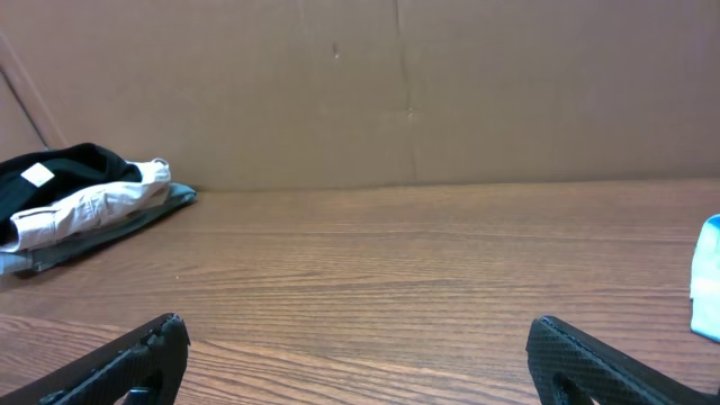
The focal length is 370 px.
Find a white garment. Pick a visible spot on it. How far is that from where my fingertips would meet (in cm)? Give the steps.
Where the fingertips would meet: pixel (355, 335), depth ≈ 9.5 cm
White garment: pixel (101, 204), depth ≈ 57.3 cm
Forward = object depth - fingertip depth = 57.3 - 9.5 = 47.8 cm
Right of the fingertips ≈ -40.4 cm
Down from the fingertips ≈ -3.0 cm
Distance = √(forward² + right² + down²) = √(47.8² + (-40.4)² + (-3.0)²) = 62.7 cm
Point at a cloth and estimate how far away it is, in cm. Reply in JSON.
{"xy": [41, 259], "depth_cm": 55.0}
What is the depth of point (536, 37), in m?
0.489
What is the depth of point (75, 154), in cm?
56.7
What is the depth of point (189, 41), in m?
0.619
